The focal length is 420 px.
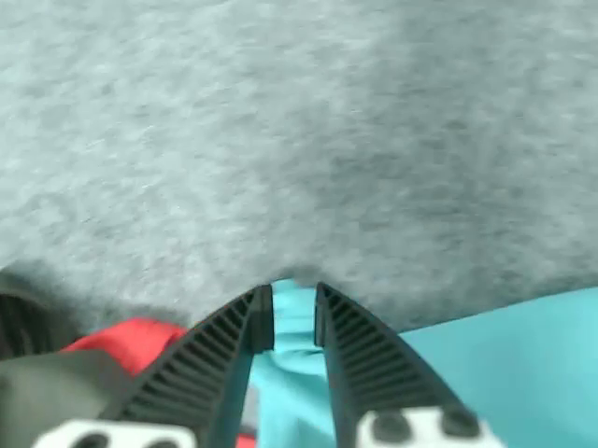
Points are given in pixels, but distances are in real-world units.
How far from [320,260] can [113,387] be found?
0.320 ft

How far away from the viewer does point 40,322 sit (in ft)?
0.625

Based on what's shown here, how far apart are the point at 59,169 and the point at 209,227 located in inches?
2.99

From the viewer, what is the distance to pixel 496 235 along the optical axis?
17.7 centimetres

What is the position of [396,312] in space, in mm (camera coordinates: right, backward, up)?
(43, -181, -37)

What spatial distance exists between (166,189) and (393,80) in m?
0.111

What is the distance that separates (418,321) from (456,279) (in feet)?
0.079

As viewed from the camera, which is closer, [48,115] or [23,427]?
[23,427]

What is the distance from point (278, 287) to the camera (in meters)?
0.181

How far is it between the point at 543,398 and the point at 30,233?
233 millimetres

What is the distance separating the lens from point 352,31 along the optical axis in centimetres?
18.3

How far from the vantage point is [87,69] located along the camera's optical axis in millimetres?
195

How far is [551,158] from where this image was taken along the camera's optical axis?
175 millimetres

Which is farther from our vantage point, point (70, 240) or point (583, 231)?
point (70, 240)

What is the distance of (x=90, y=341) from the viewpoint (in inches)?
7.22

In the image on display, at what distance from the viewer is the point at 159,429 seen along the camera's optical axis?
0.241 feet

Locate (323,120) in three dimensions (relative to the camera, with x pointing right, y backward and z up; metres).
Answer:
(0.012, -0.184, 0.045)

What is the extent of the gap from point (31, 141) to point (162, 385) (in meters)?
0.163

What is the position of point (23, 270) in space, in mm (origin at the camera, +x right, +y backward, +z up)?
(-128, -198, -21)

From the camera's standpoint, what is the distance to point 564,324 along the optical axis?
0.170m

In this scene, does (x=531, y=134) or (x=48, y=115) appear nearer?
(x=531, y=134)
